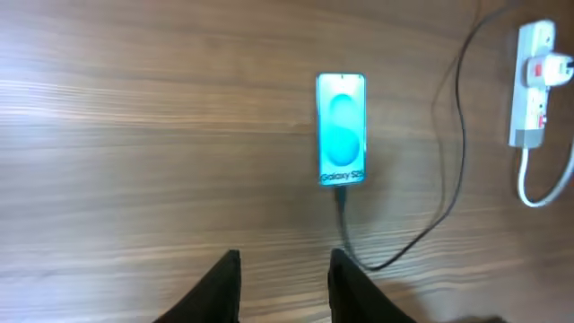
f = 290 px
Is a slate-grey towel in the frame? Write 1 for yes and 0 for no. 0
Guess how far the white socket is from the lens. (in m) Somewhere near 0.48 m.
